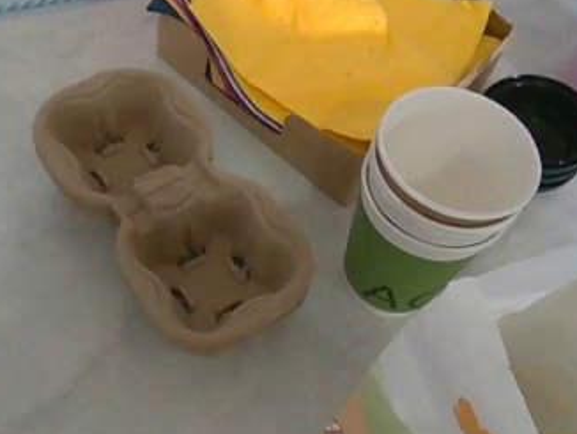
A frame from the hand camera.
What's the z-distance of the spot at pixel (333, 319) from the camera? 46.3 centimetres
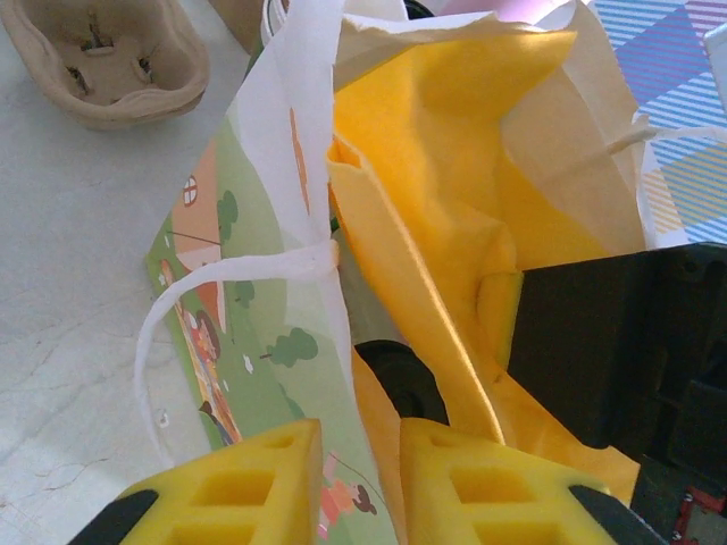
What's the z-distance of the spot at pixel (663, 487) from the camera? 10.0 centimetres
